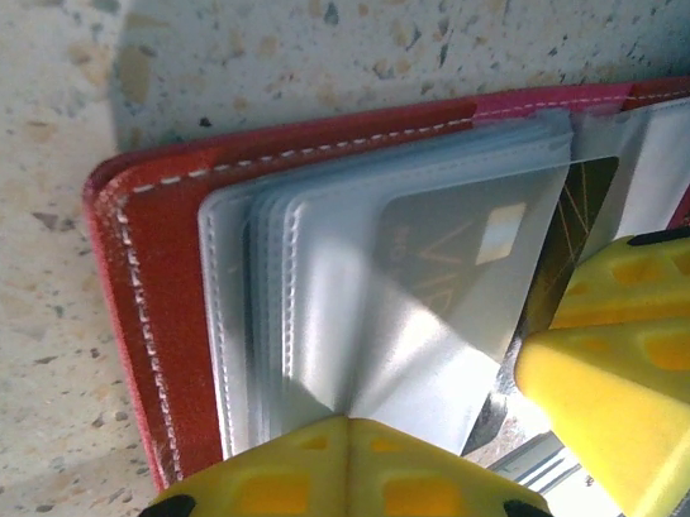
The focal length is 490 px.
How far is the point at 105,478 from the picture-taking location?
80mm

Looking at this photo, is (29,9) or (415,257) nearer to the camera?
(29,9)

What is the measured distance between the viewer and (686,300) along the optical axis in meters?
0.104

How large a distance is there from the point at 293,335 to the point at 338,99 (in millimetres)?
33

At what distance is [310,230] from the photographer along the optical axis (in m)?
0.062

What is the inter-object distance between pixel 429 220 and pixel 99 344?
50mm

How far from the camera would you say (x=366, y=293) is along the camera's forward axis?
0.244 ft

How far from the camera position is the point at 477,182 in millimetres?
77

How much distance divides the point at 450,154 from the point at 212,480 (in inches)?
2.23

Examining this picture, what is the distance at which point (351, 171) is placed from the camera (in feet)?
0.209

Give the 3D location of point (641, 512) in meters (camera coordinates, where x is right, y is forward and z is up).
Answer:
(0.057, 0.094, -0.049)

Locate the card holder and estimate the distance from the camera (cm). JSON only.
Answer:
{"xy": [152, 253], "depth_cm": 5.8}

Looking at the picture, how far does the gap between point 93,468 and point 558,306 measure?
0.101 metres

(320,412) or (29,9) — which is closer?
(29,9)

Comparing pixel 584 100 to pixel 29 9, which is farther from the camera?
pixel 584 100

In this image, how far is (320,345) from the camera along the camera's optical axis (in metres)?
0.075

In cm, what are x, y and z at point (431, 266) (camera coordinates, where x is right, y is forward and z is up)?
(1.4, 8.0, -0.1)

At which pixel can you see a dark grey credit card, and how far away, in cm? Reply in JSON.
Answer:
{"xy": [442, 233], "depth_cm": 7.8}

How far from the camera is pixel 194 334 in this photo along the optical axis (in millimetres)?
67
